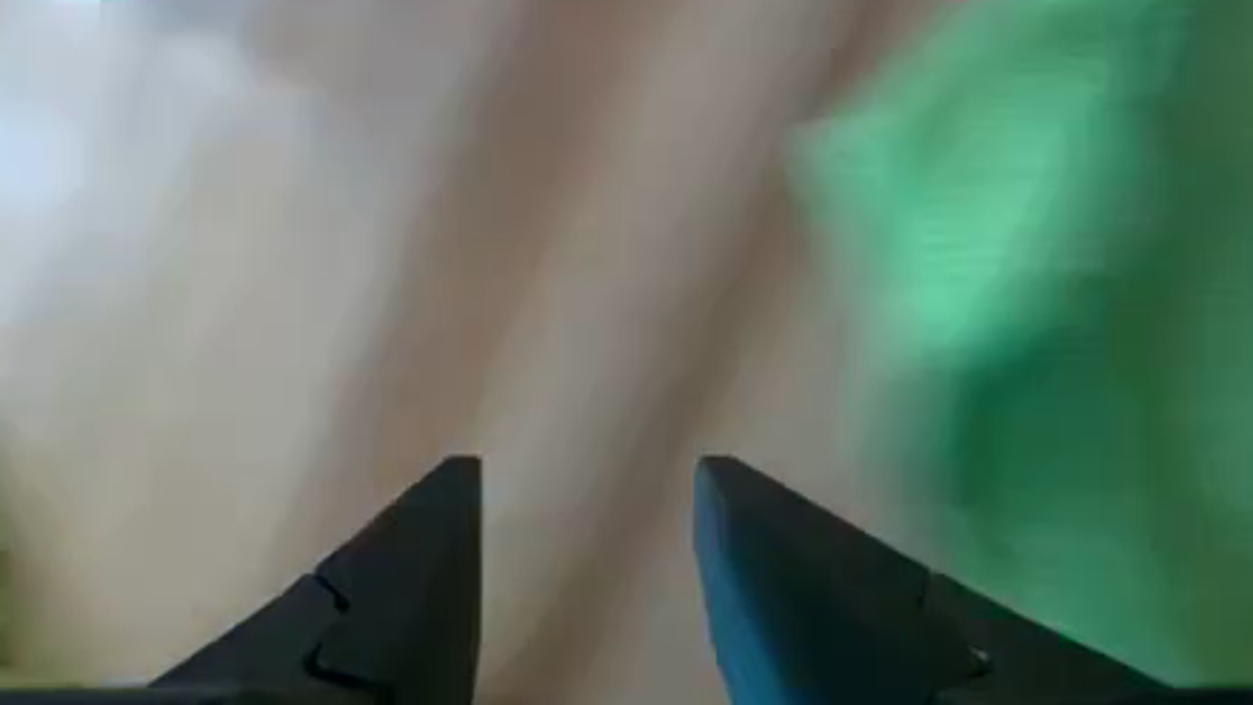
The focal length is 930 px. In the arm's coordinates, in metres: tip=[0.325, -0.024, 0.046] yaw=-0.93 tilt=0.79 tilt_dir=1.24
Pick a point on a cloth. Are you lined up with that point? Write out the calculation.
Cloth: pixel (1117, 181)
Going straight down, the gripper lands at: (749, 533)
Error right in the image: about 0.061 m
Error up in the image: about 0.050 m
Image right, in the arm's axes = (cos(yaw), sin(yaw)) = (cos(-0.93), sin(-0.93)) = (0.598, -0.802)
Image up, in the arm's axes = (-sin(yaw), cos(yaw)) = (0.802, 0.598)
Move = error right * image right + error up * image up = 0.061 * (0.598, -0.802) + 0.050 * (0.802, 0.598) = (0.077, -0.019) m
Target = tip + move = (0.325, -0.024) + (0.077, -0.019) = (0.402, -0.043) m
Length of the move = sqrt(0.077^2 + (-0.019)^2) = 0.079 m
Lined up (within 0.02 m)? 0.079 >= 0.02, so no
